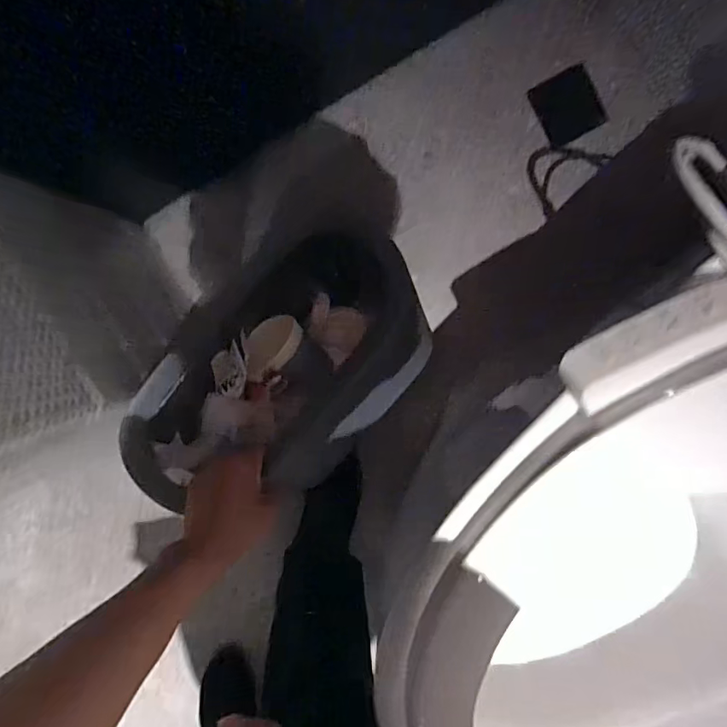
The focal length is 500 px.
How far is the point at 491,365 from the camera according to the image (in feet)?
2.633

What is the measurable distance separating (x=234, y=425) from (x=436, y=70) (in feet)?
2.194

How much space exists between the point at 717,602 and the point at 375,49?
86.3 centimetres

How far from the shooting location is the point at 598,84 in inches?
32.08

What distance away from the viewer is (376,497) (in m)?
0.784

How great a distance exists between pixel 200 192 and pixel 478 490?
2.111 feet

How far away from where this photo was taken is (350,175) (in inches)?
31.72

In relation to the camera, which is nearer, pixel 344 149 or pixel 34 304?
pixel 34 304

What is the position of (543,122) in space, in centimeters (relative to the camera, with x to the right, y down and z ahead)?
(30.1, -40.4, 84.4)

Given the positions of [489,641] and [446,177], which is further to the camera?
[446,177]

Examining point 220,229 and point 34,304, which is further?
point 220,229

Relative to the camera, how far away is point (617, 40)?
2.604 feet

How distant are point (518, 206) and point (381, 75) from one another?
11.88 inches

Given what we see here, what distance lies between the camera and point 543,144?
81.8 centimetres

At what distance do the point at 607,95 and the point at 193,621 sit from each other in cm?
110.3

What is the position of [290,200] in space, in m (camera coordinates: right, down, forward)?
(-0.119, -0.266, 0.823)

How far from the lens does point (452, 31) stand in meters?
0.806

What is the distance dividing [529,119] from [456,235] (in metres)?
0.230

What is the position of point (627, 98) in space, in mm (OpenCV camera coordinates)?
(424, -425, 807)

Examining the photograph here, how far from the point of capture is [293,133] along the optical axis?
0.798 metres

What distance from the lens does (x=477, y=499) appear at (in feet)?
1.320
